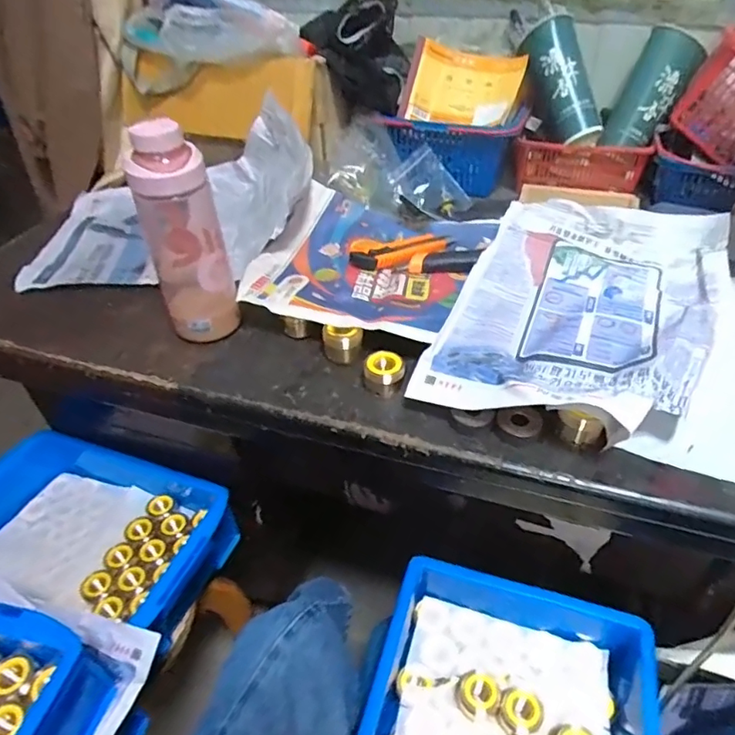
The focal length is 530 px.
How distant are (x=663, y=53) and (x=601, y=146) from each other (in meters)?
0.131

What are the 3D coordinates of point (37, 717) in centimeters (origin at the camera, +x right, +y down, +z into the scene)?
(-26.5, 28.2, 41.5)

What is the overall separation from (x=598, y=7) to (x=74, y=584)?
3.573ft

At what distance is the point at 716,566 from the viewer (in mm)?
547

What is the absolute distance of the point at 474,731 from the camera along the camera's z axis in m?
0.505

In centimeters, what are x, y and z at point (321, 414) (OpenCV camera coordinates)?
(-4.4, 4.6, 50.0)

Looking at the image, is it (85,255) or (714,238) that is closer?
(714,238)

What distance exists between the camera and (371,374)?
0.515m

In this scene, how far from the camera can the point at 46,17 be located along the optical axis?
86.6 centimetres

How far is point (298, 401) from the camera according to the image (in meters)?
0.514

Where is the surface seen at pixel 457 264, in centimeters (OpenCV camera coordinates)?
(10.9, -12.2, 63.8)

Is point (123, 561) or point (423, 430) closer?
point (423, 430)

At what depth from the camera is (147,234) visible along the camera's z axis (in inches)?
21.23

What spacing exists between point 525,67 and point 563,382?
23.00 inches

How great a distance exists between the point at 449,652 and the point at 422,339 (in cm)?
34.7

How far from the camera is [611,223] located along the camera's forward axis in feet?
2.178

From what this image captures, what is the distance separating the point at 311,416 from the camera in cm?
50.2

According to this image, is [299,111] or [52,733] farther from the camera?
[299,111]

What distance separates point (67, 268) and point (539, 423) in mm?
638

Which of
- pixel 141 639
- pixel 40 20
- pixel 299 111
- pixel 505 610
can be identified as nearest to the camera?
pixel 141 639

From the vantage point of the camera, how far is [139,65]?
822mm

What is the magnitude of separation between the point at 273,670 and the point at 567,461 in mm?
307

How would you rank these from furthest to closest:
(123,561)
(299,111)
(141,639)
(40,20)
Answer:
(40,20), (299,111), (123,561), (141,639)
